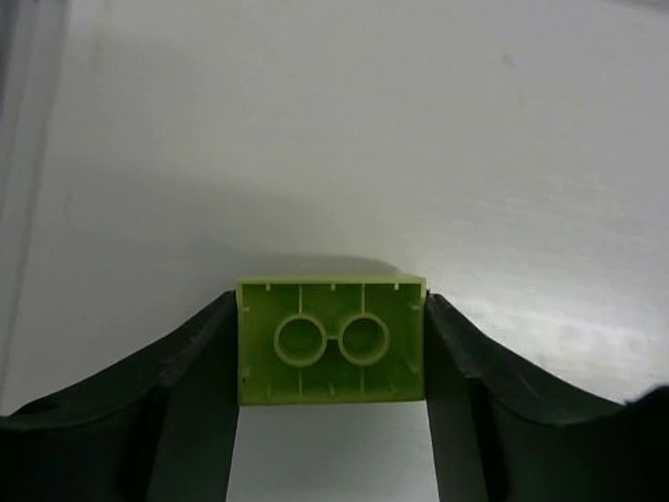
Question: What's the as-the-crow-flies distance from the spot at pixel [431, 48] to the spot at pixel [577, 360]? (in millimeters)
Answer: As the crow flies, the spot at pixel [431, 48] to the spot at pixel [577, 360] is 104 mm.

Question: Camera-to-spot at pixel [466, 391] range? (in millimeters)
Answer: The spot at pixel [466, 391] appears at a camera distance of 88 mm.

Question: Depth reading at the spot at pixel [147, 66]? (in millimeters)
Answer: The spot at pixel [147, 66] appears at a camera distance of 149 mm.

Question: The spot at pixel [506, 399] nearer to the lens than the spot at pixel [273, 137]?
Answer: yes

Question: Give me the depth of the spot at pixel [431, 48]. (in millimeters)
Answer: The distance from the camera to the spot at pixel [431, 48] is 156 mm.

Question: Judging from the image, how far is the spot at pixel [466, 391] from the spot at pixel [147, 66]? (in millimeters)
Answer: The Euclidean distance from the spot at pixel [466, 391] to the spot at pixel [147, 66] measures 121 mm.

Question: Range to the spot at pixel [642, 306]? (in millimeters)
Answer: Judging by eye, the spot at pixel [642, 306] is 163 mm from the camera.

